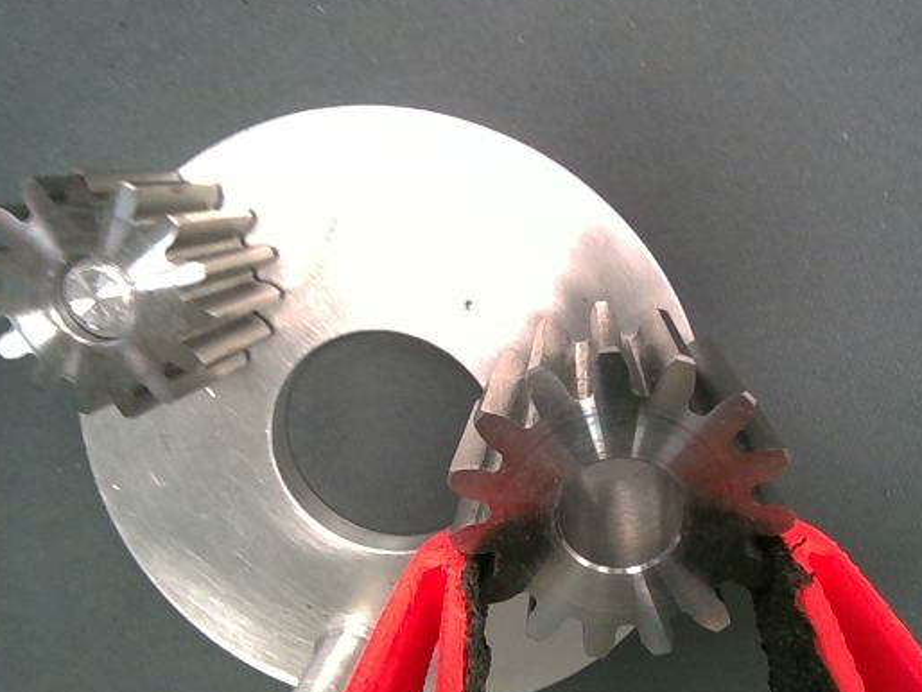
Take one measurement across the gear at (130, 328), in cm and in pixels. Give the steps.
Physical size ≈ 4.2 cm
Edge pixels: (130, 174), (130, 415)
Size in pixels = 415 − 174 = 241 px
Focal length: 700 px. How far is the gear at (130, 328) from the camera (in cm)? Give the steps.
Distance from the camera = focal length × physical size / size in pixels = 700 × 4.2 / 241 = 12.2 cm
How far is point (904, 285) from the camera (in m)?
0.14
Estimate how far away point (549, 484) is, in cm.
8.3
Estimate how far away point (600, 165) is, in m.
0.13
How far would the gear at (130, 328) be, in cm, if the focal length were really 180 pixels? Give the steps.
Distance from the camera = focal length × physical size / size in pixels = 180 × 4.2 / 241 = 3.1 cm
